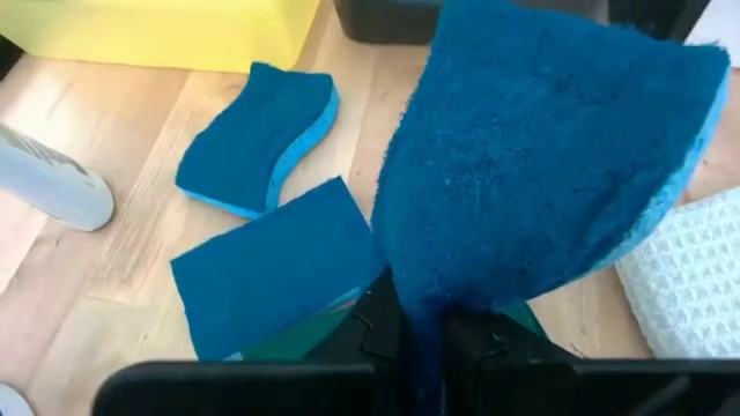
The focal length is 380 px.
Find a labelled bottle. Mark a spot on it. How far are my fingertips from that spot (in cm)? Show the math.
Where the fingertips would meet: pixel (408, 277), depth ≈ 11.0 cm
Labelled bottle: pixel (44, 178), depth ≈ 19.1 cm
Ahead = object depth - fingertip depth = 19.1 - 11.0 = 8.1 cm
Right of the fingertips ≈ -18.0 cm
Down from the fingertips ≈ -3.6 cm
Straight-line distance = √(ahead² + right² + down²) = √(8.1² + (-18.0)² + (-3.6)²) = 20.1 cm
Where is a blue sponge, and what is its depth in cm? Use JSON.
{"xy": [243, 156], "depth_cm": 22.6}
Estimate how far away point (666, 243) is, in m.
0.171
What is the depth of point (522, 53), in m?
0.076
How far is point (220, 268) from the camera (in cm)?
19.7
